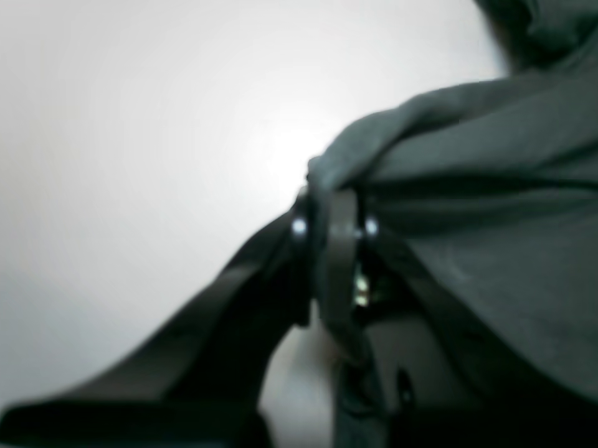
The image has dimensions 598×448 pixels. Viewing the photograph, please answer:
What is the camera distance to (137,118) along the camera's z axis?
21.5 cm

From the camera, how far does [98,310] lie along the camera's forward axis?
0.199m

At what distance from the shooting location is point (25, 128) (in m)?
0.223

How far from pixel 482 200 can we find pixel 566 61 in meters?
0.097

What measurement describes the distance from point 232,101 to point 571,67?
0.196 metres

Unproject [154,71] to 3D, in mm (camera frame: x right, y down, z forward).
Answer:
(-89, -95, 219)

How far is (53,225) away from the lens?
0.690 ft

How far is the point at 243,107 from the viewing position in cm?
20.9

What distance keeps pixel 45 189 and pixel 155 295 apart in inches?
3.75

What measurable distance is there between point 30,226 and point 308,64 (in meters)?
0.192

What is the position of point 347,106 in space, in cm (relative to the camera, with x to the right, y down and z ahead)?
(2.9, -7.0, 20.2)

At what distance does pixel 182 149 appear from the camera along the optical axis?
209 millimetres

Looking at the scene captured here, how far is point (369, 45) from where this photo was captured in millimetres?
207

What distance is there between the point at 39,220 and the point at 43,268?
1.14 inches

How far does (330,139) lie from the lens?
0.199 meters

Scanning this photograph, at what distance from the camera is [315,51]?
20.9 centimetres

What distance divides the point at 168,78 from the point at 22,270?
0.142 meters

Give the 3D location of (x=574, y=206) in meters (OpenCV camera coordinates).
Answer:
(0.151, -0.010, 0.173)
